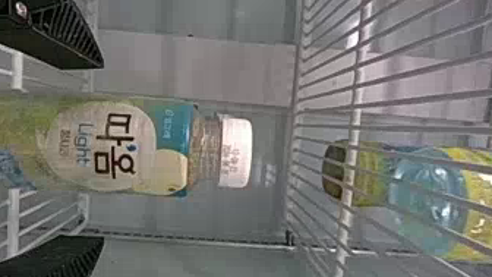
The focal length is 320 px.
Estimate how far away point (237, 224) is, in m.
0.455
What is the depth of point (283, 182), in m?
0.458
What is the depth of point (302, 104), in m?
0.435
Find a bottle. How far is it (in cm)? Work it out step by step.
Position in the image: (100, 142)
Endpoints: (97, 190), (102, 94)
Size in pixels = sqrt((102 - 97)^2 + (190 - 94)^2) = 96 px
True size ≈ 5.2 cm
Distance from the camera = focal length * true size / size in pixels = 320 * 5.2 / 96 = 17.3 cm
